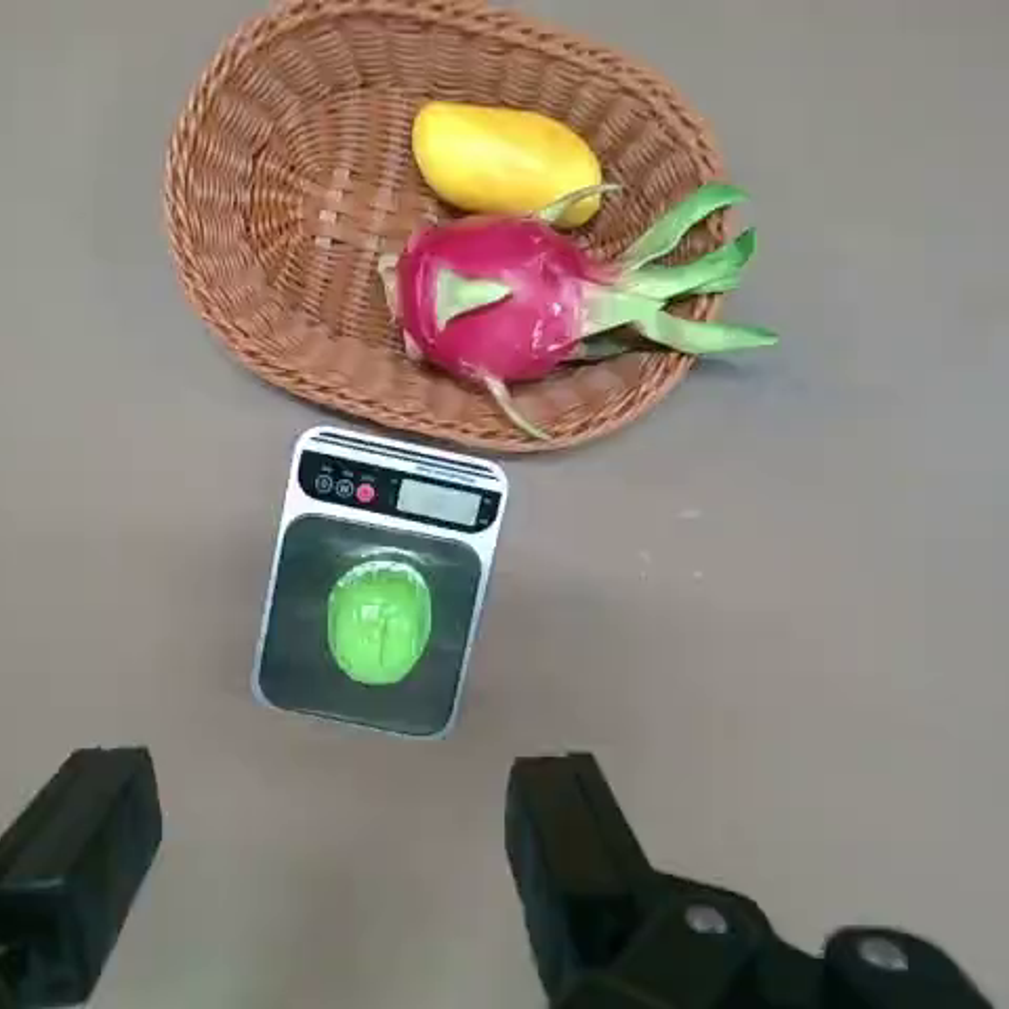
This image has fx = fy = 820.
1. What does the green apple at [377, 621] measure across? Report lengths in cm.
6.2
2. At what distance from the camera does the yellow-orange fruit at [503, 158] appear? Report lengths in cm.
47.6
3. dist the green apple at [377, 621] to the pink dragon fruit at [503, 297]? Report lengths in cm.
19.8
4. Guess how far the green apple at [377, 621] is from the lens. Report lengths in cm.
48.2
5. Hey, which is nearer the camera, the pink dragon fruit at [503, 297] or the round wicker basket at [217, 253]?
pink dragon fruit
